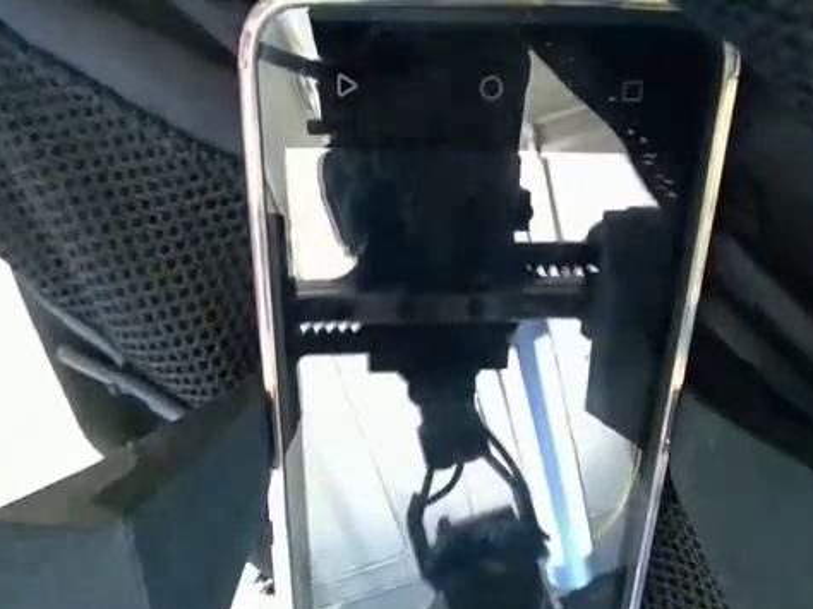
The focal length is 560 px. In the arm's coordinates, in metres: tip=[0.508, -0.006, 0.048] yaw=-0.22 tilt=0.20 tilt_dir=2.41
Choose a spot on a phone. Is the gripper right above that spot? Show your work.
Phone: pixel (474, 309)
Spot straight below the gripper: (474, 405)
Error right in the image ≈ 0.000 m
Error up in the image ≈ 0.023 m
Image right, in the arm's axes = (cos(yaw), sin(yaw)) = (cos(-0.22), sin(-0.22)) = (0.976, -0.218)
Image up, in the arm's axes = (-sin(yaw), cos(yaw)) = (0.218, 0.976)
Move = error right × image right + error up × image up = 0.000 × (0.976, -0.218) + 0.023 × (0.218, 0.976) = (0.005, 0.022) m
Target = tip + move = (0.508, -0.006) + (0.005, 0.022) = (0.513, 0.016) m
Length of the move = √(0.005² + 0.022²) = 0.023 m
Lined up (within 0.02 m)? 0.023 ≥ 0.02, so no
